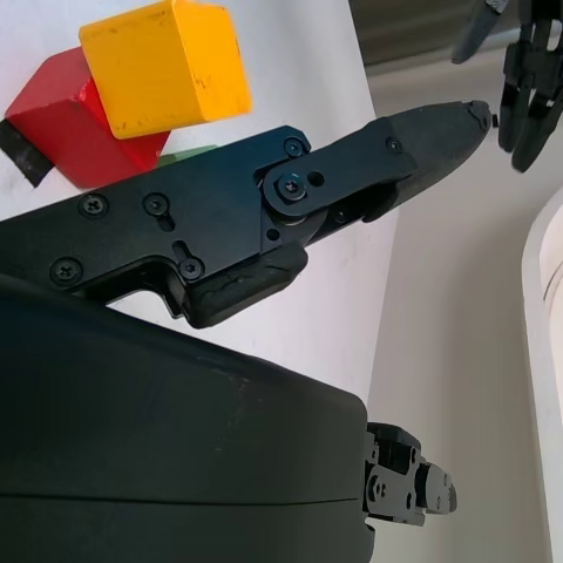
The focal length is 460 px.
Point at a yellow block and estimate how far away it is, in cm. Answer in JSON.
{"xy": [163, 59], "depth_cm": 18.9}
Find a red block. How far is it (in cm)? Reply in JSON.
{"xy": [56, 112], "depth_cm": 20.4}
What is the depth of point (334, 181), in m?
0.089
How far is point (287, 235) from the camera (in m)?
0.087
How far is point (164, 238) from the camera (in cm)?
7.6
